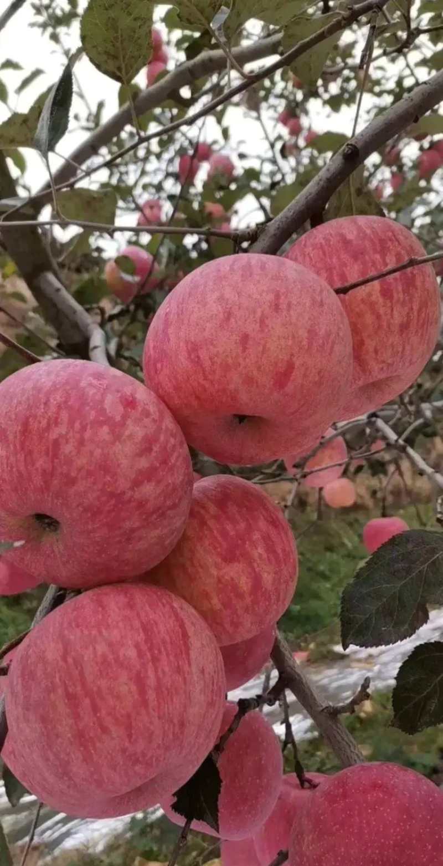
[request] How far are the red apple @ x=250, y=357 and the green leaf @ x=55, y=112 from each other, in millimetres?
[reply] 168 mm
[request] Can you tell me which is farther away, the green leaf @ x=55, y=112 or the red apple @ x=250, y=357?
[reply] the green leaf
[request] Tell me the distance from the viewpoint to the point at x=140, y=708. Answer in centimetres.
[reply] 31.4 cm
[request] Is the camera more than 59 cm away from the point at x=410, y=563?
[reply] no
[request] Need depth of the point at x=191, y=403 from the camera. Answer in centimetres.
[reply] 34.5 cm
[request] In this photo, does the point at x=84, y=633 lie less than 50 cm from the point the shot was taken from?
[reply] yes
